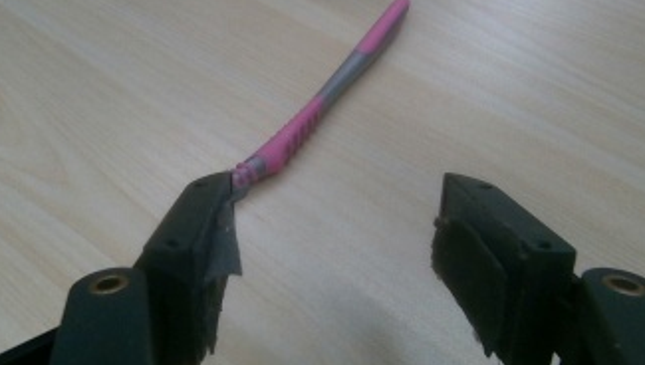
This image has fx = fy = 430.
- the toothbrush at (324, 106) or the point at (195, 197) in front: the point at (195, 197)
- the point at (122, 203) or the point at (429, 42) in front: the point at (122, 203)
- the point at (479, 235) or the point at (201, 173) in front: the point at (479, 235)
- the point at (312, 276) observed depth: 0.150 metres
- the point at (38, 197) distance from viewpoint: 0.158 metres
